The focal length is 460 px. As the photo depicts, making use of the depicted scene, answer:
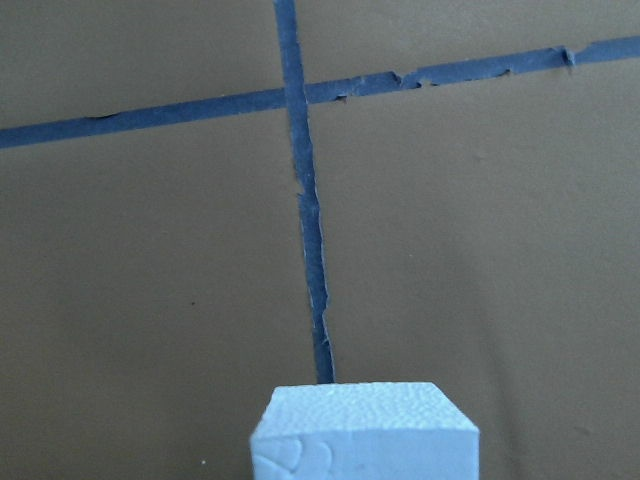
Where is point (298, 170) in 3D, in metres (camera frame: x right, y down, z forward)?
(-0.011, -0.032, 0.219)

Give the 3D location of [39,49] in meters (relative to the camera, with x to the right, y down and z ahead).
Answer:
(-0.143, -0.096, 0.234)

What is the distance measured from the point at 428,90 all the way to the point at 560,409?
0.508 ft

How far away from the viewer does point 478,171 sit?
8.37 inches

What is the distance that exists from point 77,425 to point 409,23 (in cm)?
24.6

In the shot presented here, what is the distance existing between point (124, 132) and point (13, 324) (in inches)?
4.21

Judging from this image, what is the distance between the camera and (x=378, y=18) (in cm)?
22.2

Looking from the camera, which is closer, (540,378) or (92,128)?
(540,378)

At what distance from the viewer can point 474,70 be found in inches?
8.53

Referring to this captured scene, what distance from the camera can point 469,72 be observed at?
0.217 meters

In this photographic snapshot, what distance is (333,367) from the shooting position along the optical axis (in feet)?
0.686

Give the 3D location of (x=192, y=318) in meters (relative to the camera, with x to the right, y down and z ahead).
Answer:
(-0.060, 0.037, 0.216)

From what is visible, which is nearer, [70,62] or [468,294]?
[468,294]

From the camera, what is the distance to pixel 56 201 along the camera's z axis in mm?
226

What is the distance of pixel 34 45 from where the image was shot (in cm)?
23.4

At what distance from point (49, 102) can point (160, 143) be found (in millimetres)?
62

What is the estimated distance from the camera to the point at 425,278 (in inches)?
8.27

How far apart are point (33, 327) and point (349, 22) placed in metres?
0.211

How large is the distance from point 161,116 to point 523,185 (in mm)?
174

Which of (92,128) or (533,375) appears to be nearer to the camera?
(533,375)

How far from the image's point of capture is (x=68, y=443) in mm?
215
